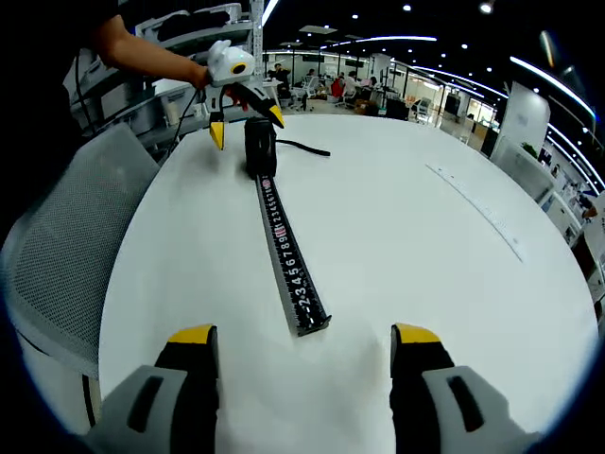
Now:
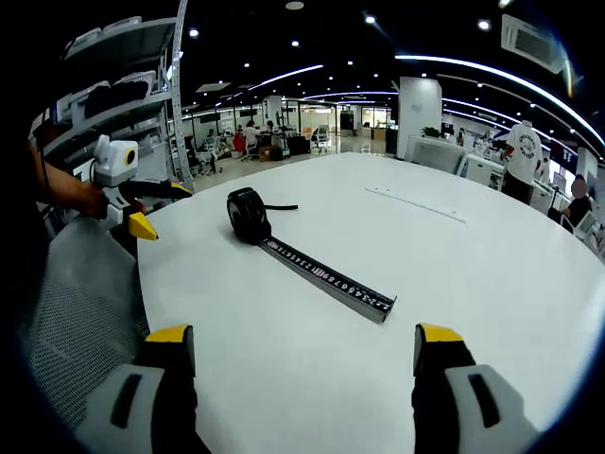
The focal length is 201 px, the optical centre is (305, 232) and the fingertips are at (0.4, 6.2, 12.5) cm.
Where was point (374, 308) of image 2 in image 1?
[296, 312]
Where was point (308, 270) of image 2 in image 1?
[272, 225]
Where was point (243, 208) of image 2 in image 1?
[253, 136]
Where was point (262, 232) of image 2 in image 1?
[265, 166]
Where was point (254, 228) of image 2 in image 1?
[258, 160]
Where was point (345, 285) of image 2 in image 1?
[292, 261]
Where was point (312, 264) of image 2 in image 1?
[281, 219]
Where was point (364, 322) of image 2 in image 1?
[283, 322]
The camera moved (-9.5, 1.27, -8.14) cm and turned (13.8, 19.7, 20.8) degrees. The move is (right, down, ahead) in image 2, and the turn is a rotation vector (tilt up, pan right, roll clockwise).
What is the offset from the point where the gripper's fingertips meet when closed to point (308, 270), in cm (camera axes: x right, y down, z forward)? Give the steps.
Match in image 1: (272, 225)
Lens distortion: small
With the camera's turn undone = (272, 225) rotated by (-13.8, -19.7, -20.8) degrees = (202, 304)
Disparity in x = 202 − 308 = -106 px
Pixels from centre = 202 − 305 = -103 px
Depth = (focal length × move right − pixels from centre × move ahead) / disparity = (201 × (-9.5) − (-103) × (-8.14)) / (-106) = (-1909.5 − 838.42) / (-106) = -2747.92 / (-106) = 25.9 cm
Right of the camera = (x − centre x) × depth / focal length = (308 − 305) × 25.9 / 201 = 0.4 cm
Down from the camera = (y − centre y) × depth / focal length = (270 − 232) × 25.9 / 201 = 4.9 cm
From the fingertips = (right, down, depth) − fingertips = (0.4, 4.9, 25.9) − (0.4, 6.2, 12.5) = (0.0, -1.3, 13.4) cm
If I closed now, would that point be between the fingertips? no
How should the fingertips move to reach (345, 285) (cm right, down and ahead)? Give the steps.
Match in image 1: (292, 261)
Lens distortion: small
With the camera's turn undone = (292, 261) rotated by (-13.8, -19.7, -20.8) degrees = (239, 334)
Disparity in x = 239 − 345 = -106 px
Pixels from centre = 239 − 305 = -66 px
Depth = (focal length × move right − pixels from centre × move ahead) / disparity = (201 × (-9.5) − (-66) × (-8.14)) / (-106) = (-1909.5 − 537.24) / (-106) = -2446.74 / (-106) = 23.1 cm
Right of the camera = (x − centre x) × depth / focal length = (345 − 305) × 23.1 / 201 = 4.6 cm
Down from the camera = (y − centre y) × depth / focal length = (285 − 232) × 23.1 / 201 = 6.1 cm
From the fingertips = (right, down, depth) − fingertips = (4.6, 6.1, 23.1) − (0.4, 6.2, 12.5) = (4.2, -0.1, 10.6) cm
If I closed now, would that point be between the fingertips? no
